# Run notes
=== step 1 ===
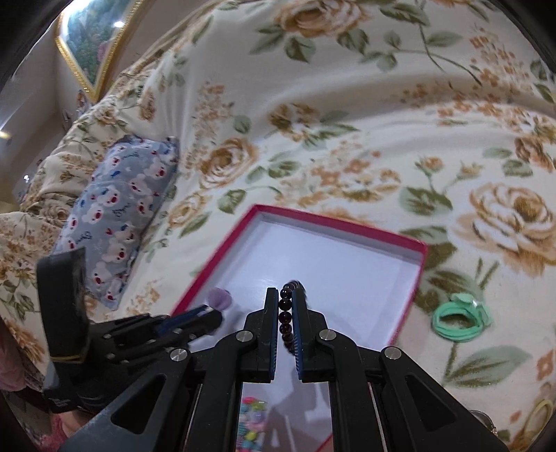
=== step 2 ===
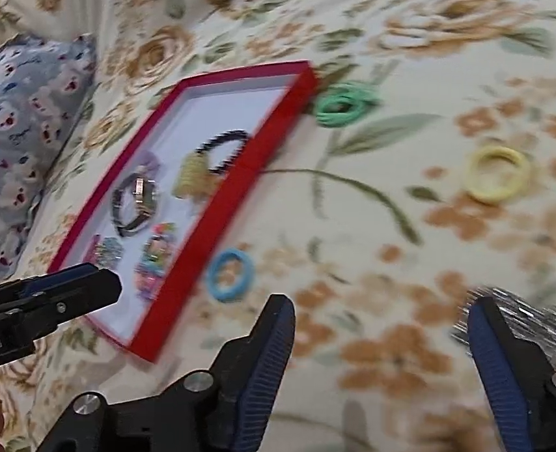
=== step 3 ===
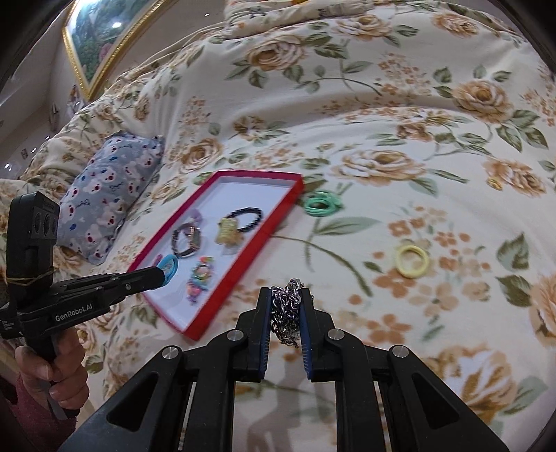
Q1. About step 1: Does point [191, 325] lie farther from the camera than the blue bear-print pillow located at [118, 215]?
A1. no

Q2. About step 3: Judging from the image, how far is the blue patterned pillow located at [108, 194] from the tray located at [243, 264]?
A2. 0.628 m or so.

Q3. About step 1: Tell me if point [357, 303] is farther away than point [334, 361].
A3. yes

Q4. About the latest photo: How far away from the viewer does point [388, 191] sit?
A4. I'd estimate 0.270 m.

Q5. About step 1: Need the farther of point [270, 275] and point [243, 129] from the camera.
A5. The farther one is point [243, 129].

